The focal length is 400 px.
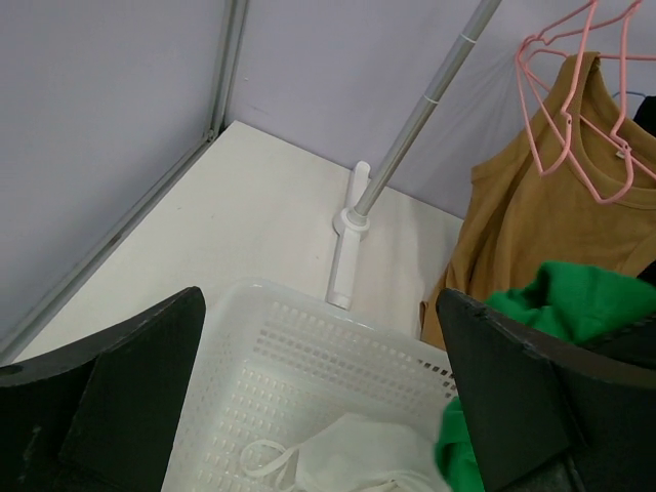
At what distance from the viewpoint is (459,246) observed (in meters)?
0.611

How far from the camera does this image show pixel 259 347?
0.449 metres

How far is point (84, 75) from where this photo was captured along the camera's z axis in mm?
393

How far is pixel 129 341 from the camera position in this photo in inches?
3.72

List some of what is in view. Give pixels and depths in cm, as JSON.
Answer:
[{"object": "basket", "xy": [309, 350], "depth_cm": 44.1}]

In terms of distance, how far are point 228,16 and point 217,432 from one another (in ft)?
2.034

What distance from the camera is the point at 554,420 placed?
0.078m

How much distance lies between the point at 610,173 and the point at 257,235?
47.9 cm

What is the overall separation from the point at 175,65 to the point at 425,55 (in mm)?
392

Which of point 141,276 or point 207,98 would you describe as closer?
point 141,276

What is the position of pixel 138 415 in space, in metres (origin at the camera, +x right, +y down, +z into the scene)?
(-0.048, 0.042, 0.099)

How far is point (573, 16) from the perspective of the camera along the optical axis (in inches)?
22.72

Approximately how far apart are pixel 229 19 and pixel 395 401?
2.083 ft

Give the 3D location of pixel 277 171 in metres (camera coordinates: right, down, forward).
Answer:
(-0.096, -0.143, 0.733)

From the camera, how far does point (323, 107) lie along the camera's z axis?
2.460 feet

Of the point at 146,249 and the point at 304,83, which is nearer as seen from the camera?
the point at 146,249

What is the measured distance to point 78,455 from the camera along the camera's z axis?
0.075 meters

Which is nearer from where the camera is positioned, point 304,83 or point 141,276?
point 141,276
